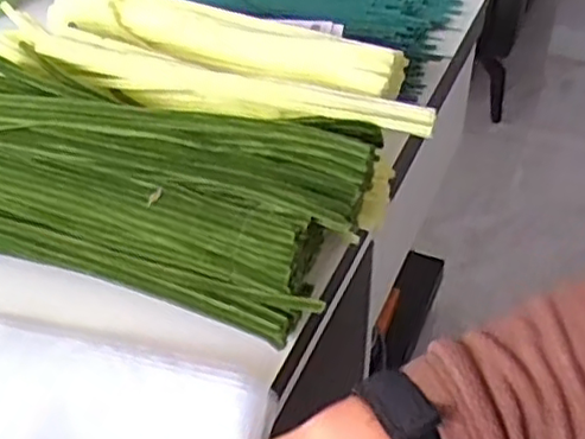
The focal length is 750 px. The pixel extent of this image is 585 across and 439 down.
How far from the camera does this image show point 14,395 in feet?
1.396

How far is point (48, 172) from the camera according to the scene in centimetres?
51.3

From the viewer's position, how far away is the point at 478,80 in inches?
61.55

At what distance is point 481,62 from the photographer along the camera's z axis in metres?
1.535

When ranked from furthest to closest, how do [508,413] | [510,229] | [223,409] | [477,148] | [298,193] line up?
[477,148]
[510,229]
[298,193]
[223,409]
[508,413]

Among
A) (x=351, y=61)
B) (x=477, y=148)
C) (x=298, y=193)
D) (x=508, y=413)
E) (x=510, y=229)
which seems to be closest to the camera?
(x=508, y=413)

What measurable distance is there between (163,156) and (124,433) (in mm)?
177

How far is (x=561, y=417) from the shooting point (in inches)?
12.41

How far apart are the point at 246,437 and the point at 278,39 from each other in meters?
0.317

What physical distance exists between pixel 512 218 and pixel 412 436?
1.116 m

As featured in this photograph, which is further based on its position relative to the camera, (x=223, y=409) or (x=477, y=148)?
(x=477, y=148)

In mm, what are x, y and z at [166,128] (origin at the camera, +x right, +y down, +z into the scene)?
(-82, -59, 485)

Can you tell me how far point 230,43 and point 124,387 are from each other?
298 millimetres

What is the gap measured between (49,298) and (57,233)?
1.75 inches

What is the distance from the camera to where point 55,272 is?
20.03 inches

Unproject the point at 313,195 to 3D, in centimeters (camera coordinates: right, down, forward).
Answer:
(1.3, -1.5, 46.7)

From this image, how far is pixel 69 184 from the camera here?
1.667 feet

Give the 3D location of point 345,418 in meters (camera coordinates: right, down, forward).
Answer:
(0.023, 0.085, 0.322)

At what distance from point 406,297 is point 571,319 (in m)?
0.822

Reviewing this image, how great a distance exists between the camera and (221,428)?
1.344 feet

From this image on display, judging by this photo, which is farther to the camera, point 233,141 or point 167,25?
point 167,25

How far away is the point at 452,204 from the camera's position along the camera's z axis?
134.8 cm

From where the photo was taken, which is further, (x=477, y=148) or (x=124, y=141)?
(x=477, y=148)
